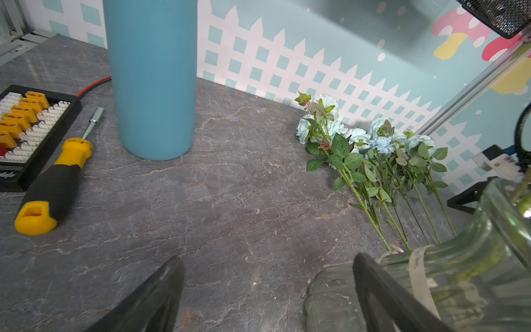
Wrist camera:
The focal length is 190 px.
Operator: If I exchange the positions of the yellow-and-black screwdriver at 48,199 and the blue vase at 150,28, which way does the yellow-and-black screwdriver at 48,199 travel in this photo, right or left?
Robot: Right
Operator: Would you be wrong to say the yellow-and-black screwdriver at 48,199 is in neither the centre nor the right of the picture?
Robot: No
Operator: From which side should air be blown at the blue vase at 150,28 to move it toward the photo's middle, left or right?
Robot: Left
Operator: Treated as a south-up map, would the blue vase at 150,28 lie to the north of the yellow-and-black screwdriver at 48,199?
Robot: No
